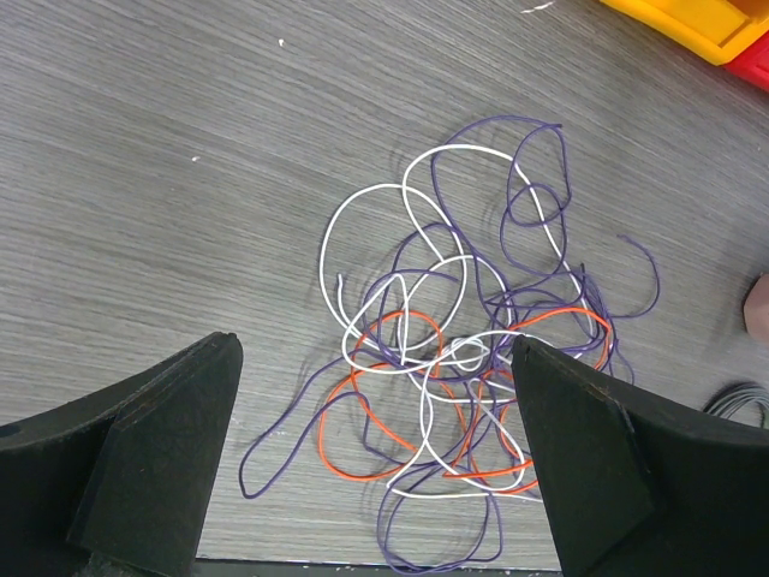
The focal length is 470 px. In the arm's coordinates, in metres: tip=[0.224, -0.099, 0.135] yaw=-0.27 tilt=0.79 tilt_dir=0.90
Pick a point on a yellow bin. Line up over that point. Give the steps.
Yellow bin: pixel (716, 29)
Spot straight below the gripper: (295, 290)
Offset right in the picture ~ 0.254 m
Offset up in the picture ~ 0.155 m
Picture right, in the arm's axes = (cos(yaw), sin(yaw)) = (cos(-0.27), sin(-0.27)) = (0.964, -0.267)
Picture up, in the arm's axes = (-sin(yaw), cos(yaw)) = (0.267, 0.964)
Move = offset right * picture right + offset up * picture up = 0.254 * (0.964, -0.267) + 0.155 * (0.267, 0.964) = (0.286, 0.082) m
Target = tip + move = (0.224, -0.099) + (0.286, 0.082) = (0.510, -0.017) m
Distance to move = sqrt(0.286**2 + 0.082**2) = 0.298 m
Lined up before moving (within 0.02 m)? 0.298 >= 0.02, so no
